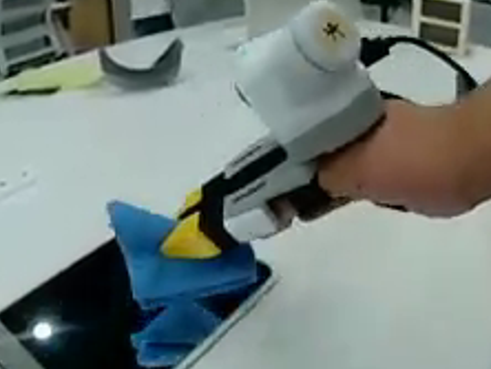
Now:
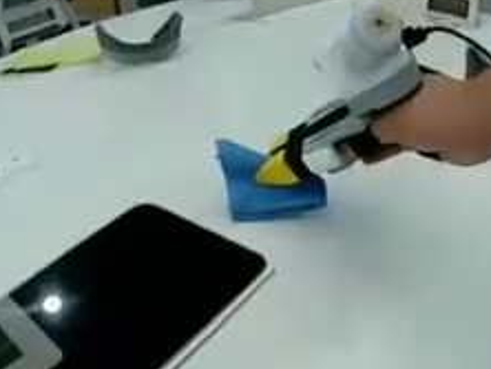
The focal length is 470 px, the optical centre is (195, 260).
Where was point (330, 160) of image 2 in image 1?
moved
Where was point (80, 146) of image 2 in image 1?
[86, 164]
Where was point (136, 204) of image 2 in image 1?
hidden
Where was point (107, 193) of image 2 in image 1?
hidden
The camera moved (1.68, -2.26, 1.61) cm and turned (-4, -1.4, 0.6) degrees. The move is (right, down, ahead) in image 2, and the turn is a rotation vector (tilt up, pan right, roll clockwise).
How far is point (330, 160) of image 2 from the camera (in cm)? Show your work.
Match in image 1: it moved, so can't triangulate
Estimated depth: about 37.4 cm
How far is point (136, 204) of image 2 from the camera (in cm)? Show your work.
Match in image 1: hidden, so can't triangulate
Estimated depth: about 48.4 cm
